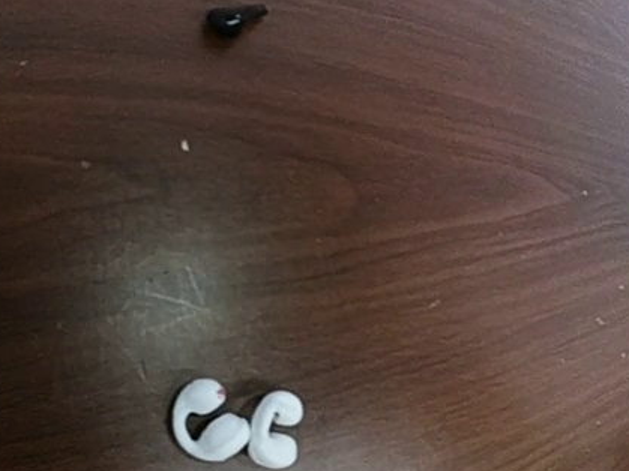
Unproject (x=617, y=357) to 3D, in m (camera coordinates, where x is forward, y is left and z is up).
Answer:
(0.308, -0.216, -0.080)

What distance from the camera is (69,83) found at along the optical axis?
17.0 cm

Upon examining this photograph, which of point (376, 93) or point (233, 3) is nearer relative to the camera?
point (233, 3)

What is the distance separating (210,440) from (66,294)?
0.068 m

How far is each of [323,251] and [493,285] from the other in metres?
0.103

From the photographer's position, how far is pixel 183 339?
6.62 inches

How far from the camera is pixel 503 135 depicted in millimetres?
291

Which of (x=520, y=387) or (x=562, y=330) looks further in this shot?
(x=562, y=330)

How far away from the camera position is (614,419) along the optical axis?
29.2cm

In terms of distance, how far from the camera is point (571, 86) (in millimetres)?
363

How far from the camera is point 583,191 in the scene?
1.076 feet

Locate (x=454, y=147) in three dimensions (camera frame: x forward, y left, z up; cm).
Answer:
(26.3, -7.5, 4.8)

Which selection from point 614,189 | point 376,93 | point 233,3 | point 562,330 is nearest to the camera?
point 233,3

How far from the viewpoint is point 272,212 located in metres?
0.199

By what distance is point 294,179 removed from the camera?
0.681 ft

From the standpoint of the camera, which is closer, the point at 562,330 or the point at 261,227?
the point at 261,227

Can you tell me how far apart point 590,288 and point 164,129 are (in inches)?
11.01

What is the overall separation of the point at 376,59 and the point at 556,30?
235 millimetres

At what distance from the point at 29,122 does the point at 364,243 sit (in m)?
0.143

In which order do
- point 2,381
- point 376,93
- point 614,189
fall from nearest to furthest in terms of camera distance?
point 2,381
point 376,93
point 614,189

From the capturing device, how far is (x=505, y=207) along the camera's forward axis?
27.3cm

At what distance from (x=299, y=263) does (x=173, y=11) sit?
0.401ft

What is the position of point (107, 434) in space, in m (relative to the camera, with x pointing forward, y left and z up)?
(0.146, 0.068, -0.064)
